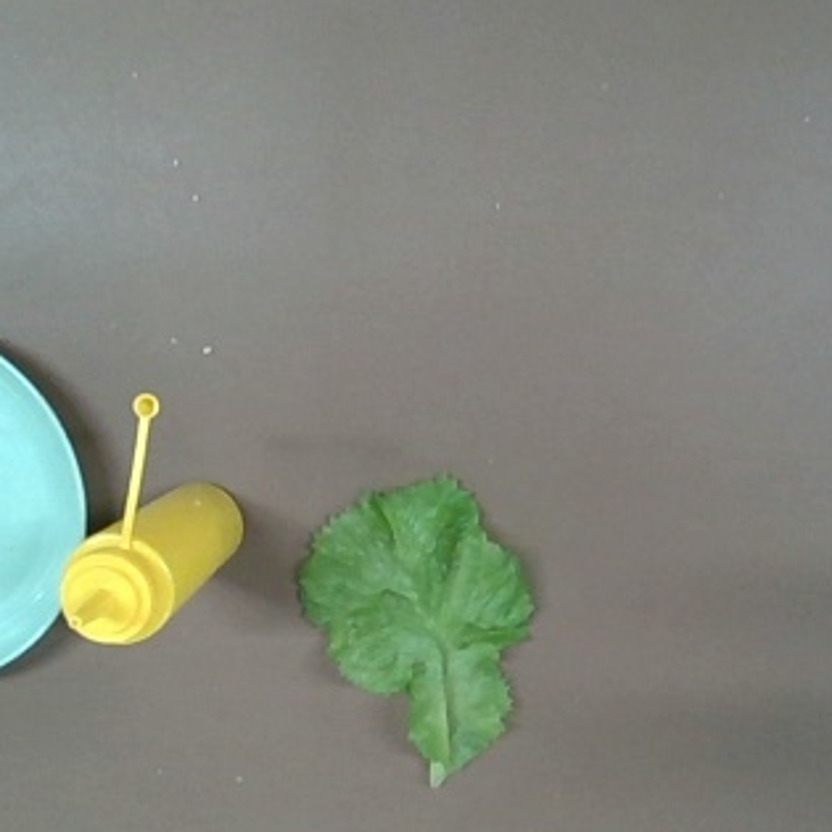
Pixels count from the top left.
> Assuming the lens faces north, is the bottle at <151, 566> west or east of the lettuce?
west
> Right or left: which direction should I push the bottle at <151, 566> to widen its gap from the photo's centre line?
left
